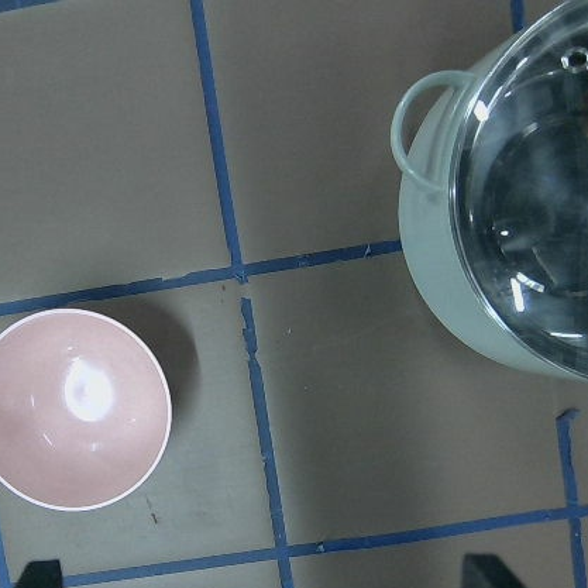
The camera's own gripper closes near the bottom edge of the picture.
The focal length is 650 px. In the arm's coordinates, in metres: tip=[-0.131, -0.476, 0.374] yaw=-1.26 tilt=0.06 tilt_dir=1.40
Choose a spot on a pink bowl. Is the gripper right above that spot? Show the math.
Pink bowl: at (69, 402)
Going straight down, the gripper lands at: (246, 374)
Error right in the image ≈ -0.146 m
Error up in the image ≈ -0.022 m
Image right, in the arm's axes = (cos(yaw), sin(yaw)) = (cos(-1.26), sin(-1.26)) = (0.306, -0.952)
Image up, in the arm's axes = (-sin(yaw), cos(yaw)) = (0.952, 0.306)
Move = error right * image right + error up * image up = -0.146 * (0.306, -0.952) + (-0.022) * (0.952, 0.306) = (-0.066, 0.132) m
Goal = tip + move = (-0.131, -0.476) + (-0.066, 0.132) = (-0.197, -0.344) m
Length of the move = sqrt((-0.066)^2 + 0.132^2) = 0.148 m
Lined up (within 0.02 m)? 0.148 >= 0.02, so no
